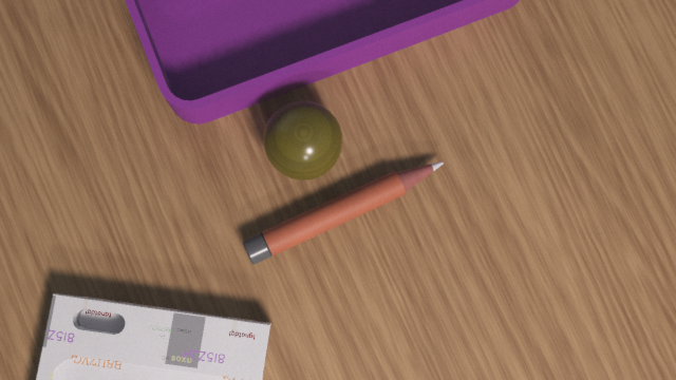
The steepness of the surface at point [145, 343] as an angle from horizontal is 0°.
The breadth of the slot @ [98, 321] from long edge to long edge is 0.4 inches.
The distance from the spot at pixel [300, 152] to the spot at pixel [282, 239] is 2.0 inches.
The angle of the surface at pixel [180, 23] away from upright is 90°.
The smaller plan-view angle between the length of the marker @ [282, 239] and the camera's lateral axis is 25°.
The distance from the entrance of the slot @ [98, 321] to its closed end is 0.4 inches.
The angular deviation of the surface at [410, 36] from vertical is 0°.
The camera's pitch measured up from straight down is 9°.
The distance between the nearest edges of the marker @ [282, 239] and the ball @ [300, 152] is 0.6 inches.
